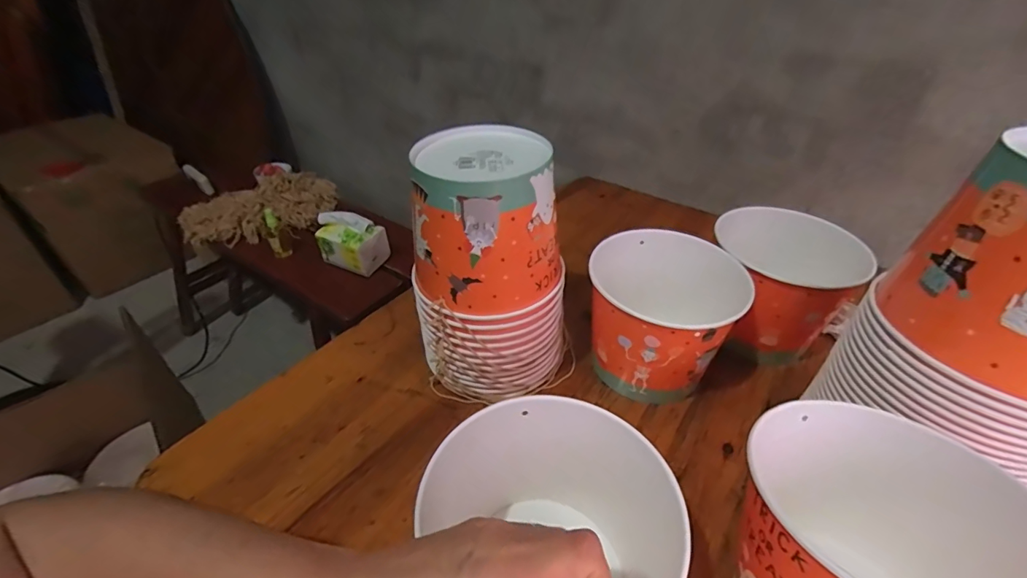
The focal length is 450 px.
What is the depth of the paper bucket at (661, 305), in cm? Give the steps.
Edge pixels: (664, 229), (664, 404)
Physical size ~ 20.1 cm
Size in pixels = 404 - 229 = 175 px
Depth = focal length * physical size / size in pixels = 450 * 20.1 / 175 = 51.7 cm
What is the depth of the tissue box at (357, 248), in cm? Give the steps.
Edge pixels: (316, 243), (389, 243)
Physical size ~ 16.8 cm
Size in pixels = 389 - 316 = 73 px
Depth = focal length * physical size / size in pixels = 450 * 16.8 / 73 = 103.6 cm
